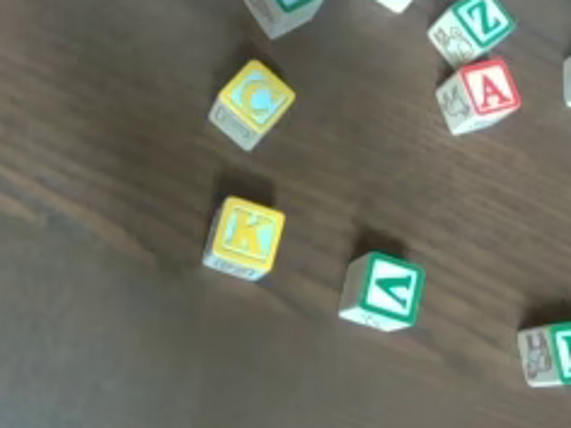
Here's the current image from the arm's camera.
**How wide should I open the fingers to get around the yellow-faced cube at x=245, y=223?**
3 centimeters

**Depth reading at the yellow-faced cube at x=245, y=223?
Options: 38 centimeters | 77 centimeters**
38 centimeters

